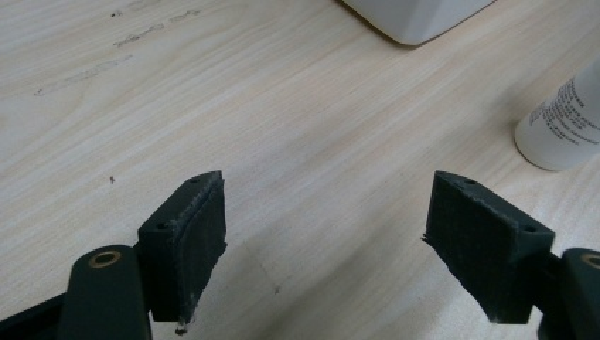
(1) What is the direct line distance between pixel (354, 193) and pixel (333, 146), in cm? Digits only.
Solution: 2.5
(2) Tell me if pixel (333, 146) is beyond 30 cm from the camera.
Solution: No
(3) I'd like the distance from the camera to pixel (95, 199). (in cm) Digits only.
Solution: 12.8
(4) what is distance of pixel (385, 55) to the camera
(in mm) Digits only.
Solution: 173
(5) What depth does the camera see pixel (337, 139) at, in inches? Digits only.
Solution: 5.8
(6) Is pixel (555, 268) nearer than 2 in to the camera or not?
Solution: No
